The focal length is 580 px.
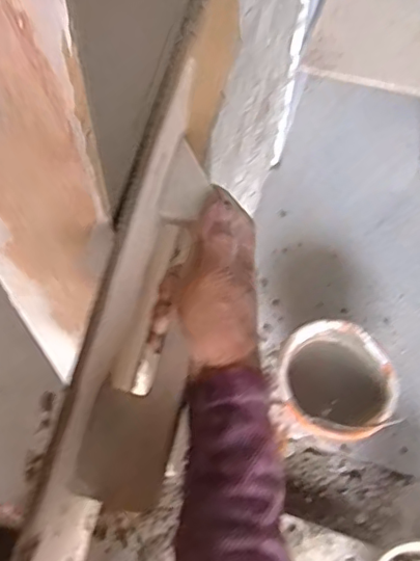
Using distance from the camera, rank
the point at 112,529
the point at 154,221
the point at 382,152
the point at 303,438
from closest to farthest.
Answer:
1. the point at 154,221
2. the point at 112,529
3. the point at 303,438
4. the point at 382,152

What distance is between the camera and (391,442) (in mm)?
1328

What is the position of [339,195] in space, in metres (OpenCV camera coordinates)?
(0.376, -0.247, 1.700)

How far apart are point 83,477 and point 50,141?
0.717ft

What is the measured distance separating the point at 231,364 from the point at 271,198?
1336 mm

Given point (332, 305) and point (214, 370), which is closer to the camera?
point (214, 370)

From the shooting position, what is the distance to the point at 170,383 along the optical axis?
1.276 feet

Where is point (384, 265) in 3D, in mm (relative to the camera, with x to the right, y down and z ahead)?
(461, -40, 1557)

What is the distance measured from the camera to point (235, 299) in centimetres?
37.9

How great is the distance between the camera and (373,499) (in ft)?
4.203

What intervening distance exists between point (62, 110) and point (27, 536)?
0.242 meters

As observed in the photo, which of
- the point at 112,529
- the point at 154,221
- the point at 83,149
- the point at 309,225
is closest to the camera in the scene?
the point at 83,149

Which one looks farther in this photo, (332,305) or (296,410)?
(332,305)

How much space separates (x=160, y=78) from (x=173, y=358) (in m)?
0.185

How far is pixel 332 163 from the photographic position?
5.764 ft

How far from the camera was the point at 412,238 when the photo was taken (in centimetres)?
161.0

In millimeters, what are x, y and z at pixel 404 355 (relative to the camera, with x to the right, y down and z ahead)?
(470, 181, 1420)

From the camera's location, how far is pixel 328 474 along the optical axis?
52.57 inches

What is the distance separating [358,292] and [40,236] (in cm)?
114.2

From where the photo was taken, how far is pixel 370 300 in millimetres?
1488

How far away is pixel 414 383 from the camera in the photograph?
1.380m

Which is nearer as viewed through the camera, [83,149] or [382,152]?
[83,149]

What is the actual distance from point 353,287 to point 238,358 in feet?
3.766
